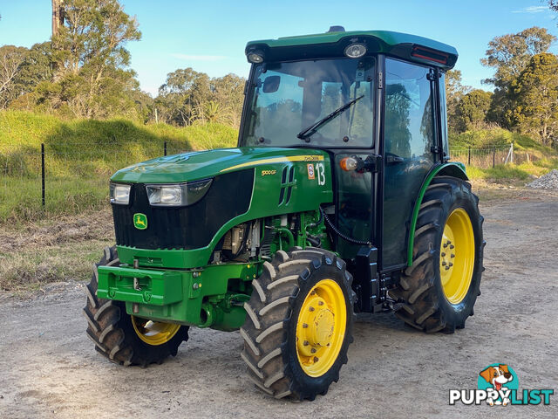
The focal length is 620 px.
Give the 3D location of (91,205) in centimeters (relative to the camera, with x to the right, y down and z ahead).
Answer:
(-369, -8, 1225)

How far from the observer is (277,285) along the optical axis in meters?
3.98

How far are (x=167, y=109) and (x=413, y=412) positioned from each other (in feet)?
124

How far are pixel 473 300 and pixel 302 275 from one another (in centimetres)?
270

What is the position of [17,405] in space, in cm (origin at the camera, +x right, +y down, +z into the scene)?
(-166, 124, 397)

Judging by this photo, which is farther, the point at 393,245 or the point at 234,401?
the point at 393,245

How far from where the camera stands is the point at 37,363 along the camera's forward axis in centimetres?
476

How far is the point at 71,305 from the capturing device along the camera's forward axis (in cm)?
649

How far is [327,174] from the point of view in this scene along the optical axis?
491 centimetres

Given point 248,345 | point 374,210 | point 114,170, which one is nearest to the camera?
point 248,345

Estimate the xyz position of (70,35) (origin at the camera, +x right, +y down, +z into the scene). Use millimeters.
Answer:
(-8372, -6974, 25031)

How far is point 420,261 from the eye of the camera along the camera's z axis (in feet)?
17.4

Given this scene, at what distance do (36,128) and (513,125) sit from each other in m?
33.3

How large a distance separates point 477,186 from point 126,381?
1885 cm

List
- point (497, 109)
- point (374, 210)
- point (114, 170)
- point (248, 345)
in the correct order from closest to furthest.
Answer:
point (248, 345) → point (374, 210) → point (114, 170) → point (497, 109)

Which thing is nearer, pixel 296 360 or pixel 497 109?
pixel 296 360

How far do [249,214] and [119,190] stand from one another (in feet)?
2.92

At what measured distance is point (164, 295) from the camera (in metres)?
3.90

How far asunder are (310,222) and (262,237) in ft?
1.73

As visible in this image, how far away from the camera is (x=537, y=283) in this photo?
7.57 m

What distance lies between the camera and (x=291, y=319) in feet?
12.9

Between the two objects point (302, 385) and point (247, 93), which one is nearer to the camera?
point (302, 385)

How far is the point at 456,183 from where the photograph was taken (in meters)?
5.86
